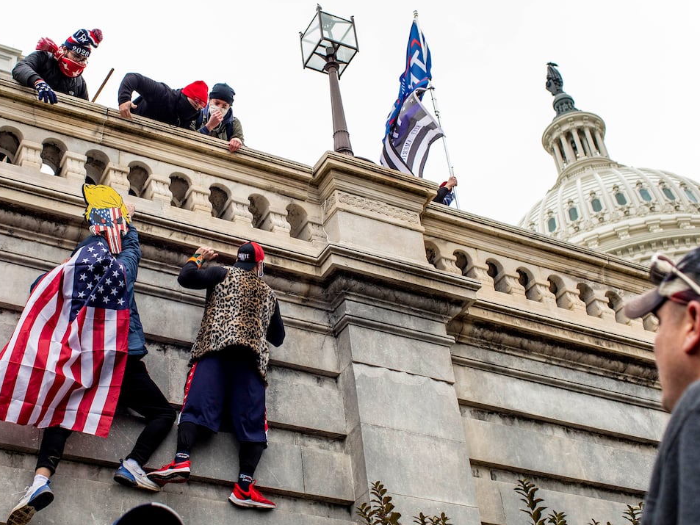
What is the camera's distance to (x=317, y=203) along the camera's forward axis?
475 inches

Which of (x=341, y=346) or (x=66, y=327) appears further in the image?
(x=341, y=346)

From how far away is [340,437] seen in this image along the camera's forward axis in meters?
10.1

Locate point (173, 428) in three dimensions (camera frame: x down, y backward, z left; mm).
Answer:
(1473, -9304, 1561)

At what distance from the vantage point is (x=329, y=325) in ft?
35.9

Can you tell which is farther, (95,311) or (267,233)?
(267,233)

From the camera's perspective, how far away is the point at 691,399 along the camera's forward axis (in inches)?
115

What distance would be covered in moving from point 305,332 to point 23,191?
10.3 feet

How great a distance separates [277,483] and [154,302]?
211 cm

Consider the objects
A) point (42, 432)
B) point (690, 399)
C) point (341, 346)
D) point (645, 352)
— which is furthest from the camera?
point (645, 352)

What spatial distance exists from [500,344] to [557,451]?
1357 mm

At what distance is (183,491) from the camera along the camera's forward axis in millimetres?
8941

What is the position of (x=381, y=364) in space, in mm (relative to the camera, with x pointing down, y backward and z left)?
(1019, -10646, -311)

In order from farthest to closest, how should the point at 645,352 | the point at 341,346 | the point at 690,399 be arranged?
the point at 645,352 → the point at 341,346 → the point at 690,399

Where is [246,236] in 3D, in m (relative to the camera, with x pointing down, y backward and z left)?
(-0.28, -11.06, 1.09)

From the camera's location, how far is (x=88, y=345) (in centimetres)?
887

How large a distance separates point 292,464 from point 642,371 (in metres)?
5.45

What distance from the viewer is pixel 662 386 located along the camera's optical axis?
3415mm

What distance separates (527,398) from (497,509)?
65.4 inches

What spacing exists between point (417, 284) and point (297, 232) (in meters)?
1.55

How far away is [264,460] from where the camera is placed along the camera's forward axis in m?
9.52

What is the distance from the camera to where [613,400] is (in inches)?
502
